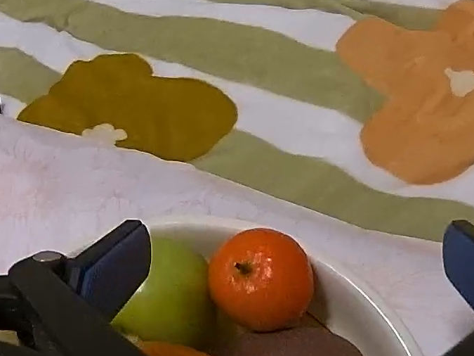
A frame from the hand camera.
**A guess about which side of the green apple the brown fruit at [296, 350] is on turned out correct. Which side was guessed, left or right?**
Right

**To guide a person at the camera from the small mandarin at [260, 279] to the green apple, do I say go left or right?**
Left

